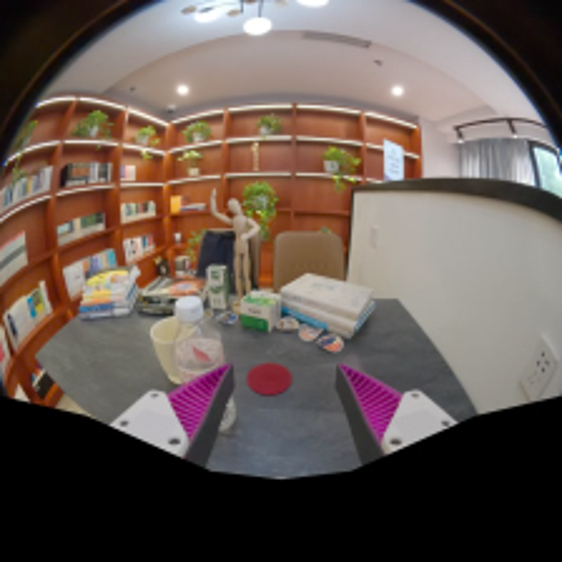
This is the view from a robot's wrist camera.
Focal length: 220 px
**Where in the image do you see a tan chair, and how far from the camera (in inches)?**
(309, 254), 48.4 inches

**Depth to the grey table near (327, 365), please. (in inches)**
17.4

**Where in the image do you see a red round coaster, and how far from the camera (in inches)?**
(269, 380), 15.7 inches

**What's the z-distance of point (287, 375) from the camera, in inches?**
16.3

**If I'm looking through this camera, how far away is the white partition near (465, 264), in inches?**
14.3

